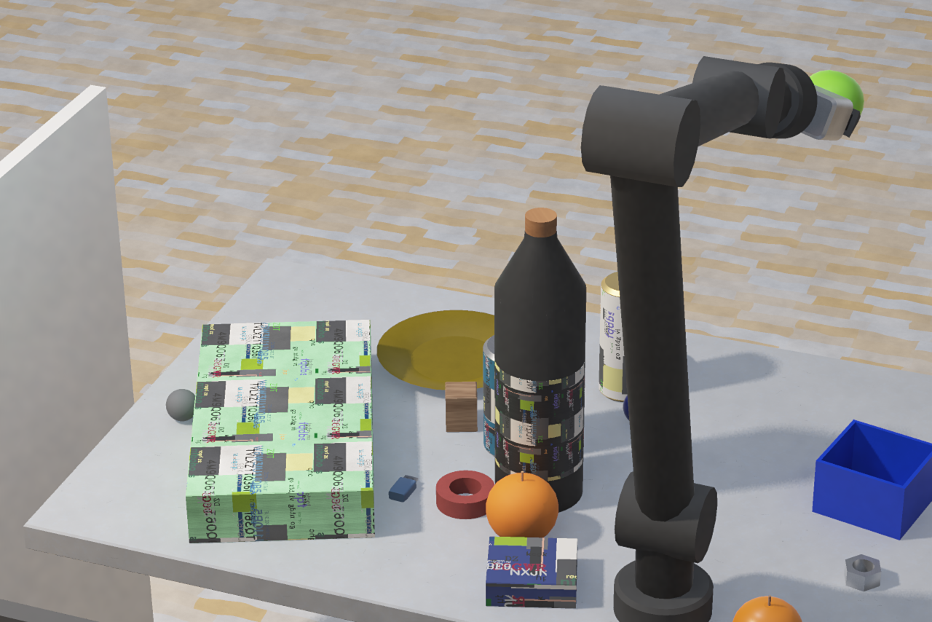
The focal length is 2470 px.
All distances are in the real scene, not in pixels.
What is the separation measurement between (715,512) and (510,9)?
3301 mm

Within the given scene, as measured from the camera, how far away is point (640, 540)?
222.8cm

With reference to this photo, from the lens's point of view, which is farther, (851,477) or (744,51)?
(744,51)

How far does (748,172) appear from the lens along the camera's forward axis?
475.2 centimetres

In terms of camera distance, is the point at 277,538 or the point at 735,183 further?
the point at 735,183

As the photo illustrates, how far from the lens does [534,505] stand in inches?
92.88

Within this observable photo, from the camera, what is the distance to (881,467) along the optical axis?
8.124ft

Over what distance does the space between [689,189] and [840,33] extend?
81.9 cm

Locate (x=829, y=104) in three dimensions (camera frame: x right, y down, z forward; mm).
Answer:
(361, -205, 2458)

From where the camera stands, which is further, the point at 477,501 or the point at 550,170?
the point at 550,170

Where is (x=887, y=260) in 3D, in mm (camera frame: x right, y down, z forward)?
(759, -91, 4448)

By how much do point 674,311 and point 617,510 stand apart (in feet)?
0.845

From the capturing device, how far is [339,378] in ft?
8.387

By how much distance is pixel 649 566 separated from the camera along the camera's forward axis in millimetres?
2248

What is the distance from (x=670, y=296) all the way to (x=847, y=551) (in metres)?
0.472

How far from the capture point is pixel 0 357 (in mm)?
2748

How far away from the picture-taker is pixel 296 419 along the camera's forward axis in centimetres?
248.9
